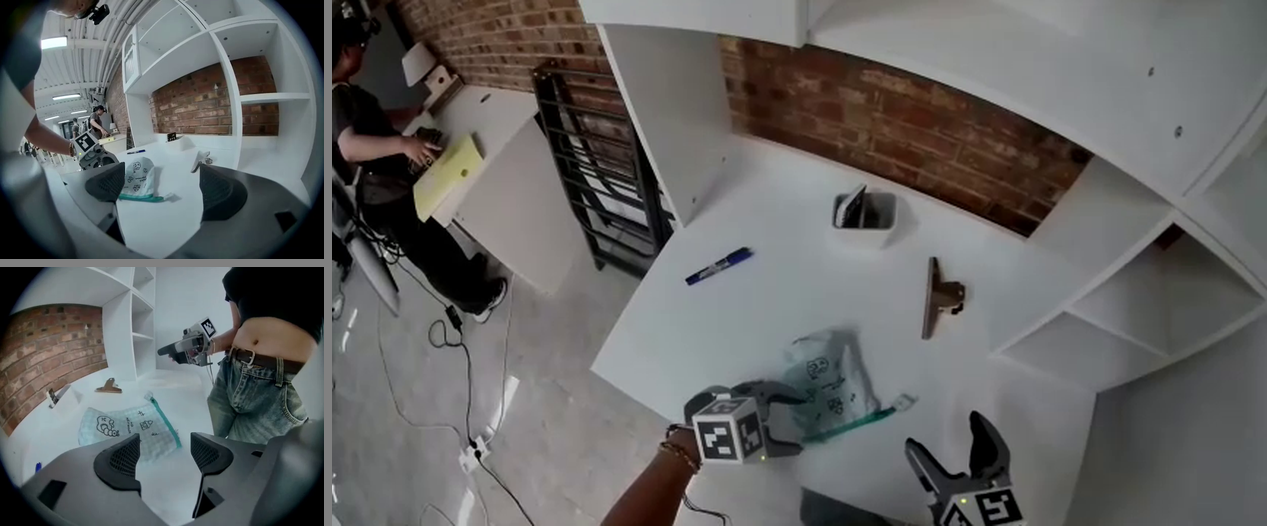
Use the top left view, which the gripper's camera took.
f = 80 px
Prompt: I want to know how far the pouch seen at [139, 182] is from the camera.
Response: Its depth is about 247 mm.

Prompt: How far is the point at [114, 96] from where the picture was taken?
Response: The camera is 1891 mm from the point at [114, 96].

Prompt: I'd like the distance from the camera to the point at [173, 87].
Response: About 621 mm from the camera.

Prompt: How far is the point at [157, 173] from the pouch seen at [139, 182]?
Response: Estimated: 86 mm.

